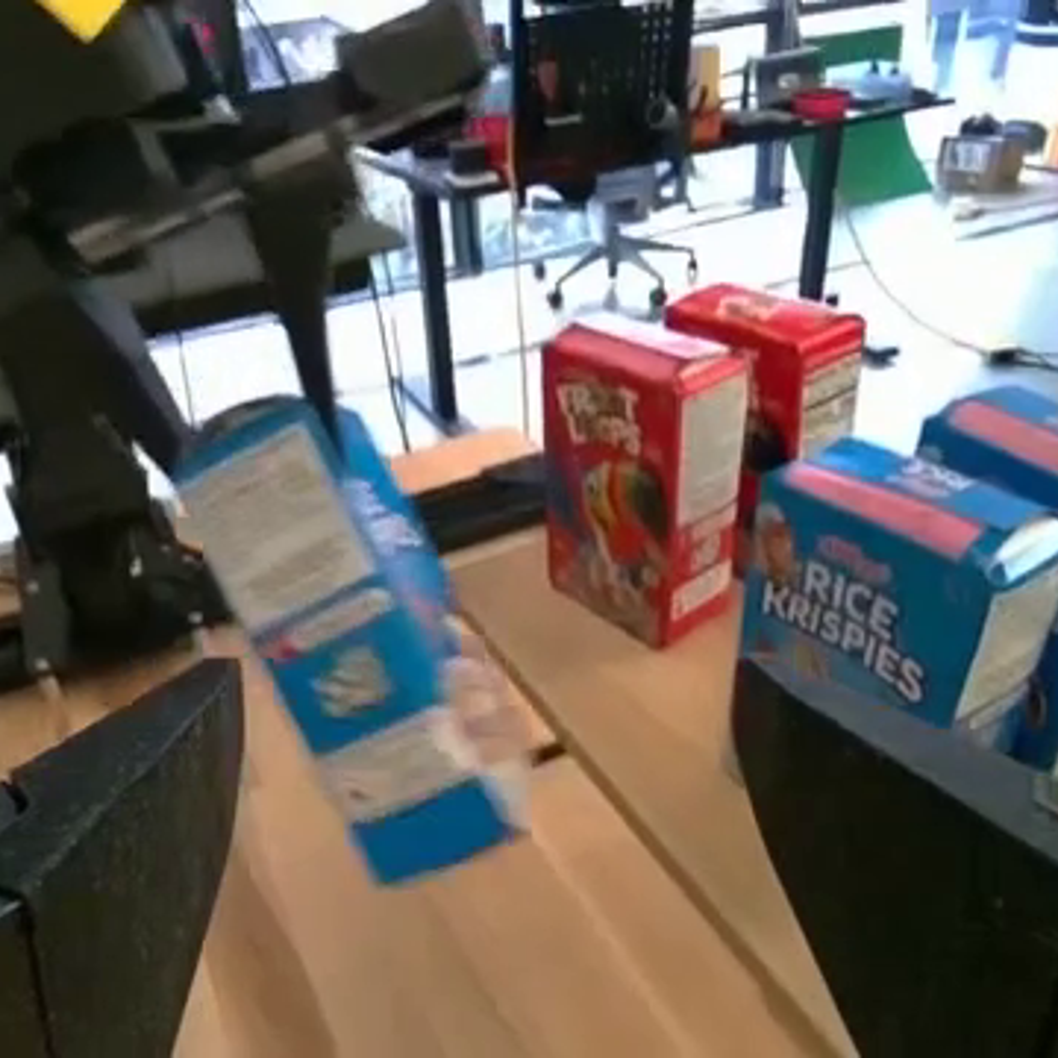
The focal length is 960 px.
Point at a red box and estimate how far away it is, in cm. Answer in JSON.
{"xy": [642, 383], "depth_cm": 35.8}
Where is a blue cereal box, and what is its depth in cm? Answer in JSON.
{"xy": [909, 562], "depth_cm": 25.0}
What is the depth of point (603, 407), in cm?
38.1
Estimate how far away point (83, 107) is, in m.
0.199
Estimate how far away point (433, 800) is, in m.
0.234
